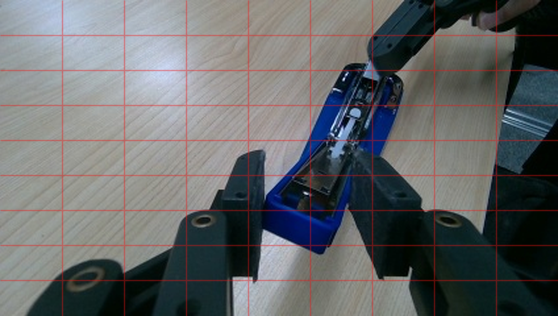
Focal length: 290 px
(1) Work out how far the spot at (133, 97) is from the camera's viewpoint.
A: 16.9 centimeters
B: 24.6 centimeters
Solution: B: 24.6 centimeters
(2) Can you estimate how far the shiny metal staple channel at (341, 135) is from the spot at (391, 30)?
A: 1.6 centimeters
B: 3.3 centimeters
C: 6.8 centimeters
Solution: C: 6.8 centimeters
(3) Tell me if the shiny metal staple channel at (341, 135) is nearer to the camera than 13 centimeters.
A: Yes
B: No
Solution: B: No
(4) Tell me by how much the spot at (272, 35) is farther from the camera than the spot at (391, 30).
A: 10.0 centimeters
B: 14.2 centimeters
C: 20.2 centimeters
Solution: B: 14.2 centimeters
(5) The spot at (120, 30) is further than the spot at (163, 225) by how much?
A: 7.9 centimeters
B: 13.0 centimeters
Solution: B: 13.0 centimeters
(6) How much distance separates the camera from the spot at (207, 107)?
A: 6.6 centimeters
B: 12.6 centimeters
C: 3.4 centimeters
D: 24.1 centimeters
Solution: D: 24.1 centimeters
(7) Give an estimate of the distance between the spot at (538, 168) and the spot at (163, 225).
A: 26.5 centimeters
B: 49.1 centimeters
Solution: B: 49.1 centimeters
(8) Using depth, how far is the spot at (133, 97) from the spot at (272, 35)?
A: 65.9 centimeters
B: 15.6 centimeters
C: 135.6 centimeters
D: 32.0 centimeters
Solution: B: 15.6 centimeters
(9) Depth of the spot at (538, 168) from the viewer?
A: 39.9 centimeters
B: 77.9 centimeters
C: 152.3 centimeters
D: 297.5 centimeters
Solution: A: 39.9 centimeters
